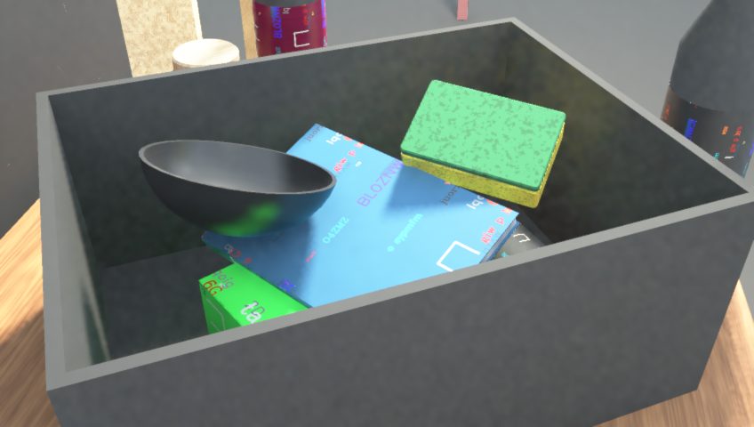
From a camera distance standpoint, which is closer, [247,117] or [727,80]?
[727,80]

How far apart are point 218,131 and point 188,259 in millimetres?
121

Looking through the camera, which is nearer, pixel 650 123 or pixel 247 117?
pixel 650 123

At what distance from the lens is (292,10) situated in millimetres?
740

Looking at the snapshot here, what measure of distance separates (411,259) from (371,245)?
1.25 inches

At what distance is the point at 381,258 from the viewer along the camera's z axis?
501mm

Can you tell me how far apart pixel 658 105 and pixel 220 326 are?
2696mm

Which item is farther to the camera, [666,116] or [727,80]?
[666,116]

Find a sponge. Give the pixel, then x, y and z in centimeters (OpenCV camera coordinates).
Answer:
[484, 142], at (7.6, -5.0, 52.7)

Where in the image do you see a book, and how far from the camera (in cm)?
(371,228), 52.0 cm

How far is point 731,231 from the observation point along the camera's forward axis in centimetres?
44.1

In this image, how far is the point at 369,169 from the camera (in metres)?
0.556

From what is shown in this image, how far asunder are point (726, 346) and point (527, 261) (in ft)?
0.898

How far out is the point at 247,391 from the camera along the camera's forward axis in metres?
0.366

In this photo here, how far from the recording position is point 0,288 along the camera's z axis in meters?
0.626

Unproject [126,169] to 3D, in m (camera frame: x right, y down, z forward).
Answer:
(-0.201, -0.035, 0.598)

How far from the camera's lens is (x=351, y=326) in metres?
0.367

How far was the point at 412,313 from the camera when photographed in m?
0.378

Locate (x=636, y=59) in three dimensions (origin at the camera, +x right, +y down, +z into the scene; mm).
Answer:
(1125, -670, 3224)
